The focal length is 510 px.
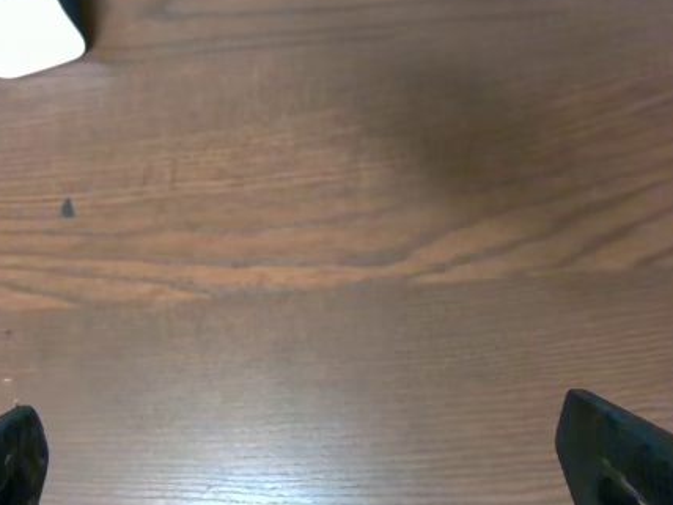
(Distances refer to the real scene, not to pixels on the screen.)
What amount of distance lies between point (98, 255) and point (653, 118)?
0.407 meters

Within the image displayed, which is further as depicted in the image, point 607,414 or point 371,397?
point 371,397

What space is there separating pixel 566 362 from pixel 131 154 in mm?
344

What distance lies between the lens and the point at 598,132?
36.8cm

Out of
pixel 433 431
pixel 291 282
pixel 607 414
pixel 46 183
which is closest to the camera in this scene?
pixel 607 414

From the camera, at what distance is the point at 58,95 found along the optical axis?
0.403 metres

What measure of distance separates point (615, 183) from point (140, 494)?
0.385 m

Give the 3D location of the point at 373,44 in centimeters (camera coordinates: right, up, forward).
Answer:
(2.7, 15.8, 39.3)

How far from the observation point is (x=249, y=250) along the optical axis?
36.6 cm

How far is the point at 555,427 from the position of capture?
1.083ft

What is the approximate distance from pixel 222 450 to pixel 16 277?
0.209 meters

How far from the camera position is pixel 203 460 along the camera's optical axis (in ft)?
1.108

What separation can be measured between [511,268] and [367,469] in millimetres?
163

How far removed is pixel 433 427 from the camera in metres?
0.334

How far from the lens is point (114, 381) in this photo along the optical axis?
352 mm

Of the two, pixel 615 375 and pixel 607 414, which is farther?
pixel 615 375

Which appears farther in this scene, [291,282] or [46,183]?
[46,183]

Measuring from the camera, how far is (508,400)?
1.098 feet

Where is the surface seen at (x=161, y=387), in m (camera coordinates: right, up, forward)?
(-0.124, -0.096, 0.349)

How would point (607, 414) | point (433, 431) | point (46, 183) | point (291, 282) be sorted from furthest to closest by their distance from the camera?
point (46, 183) > point (291, 282) > point (433, 431) > point (607, 414)

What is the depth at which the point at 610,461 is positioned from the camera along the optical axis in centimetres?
8.4

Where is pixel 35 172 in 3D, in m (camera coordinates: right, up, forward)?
(-0.243, 0.065, 0.390)

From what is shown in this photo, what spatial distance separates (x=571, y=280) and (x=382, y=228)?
127 millimetres
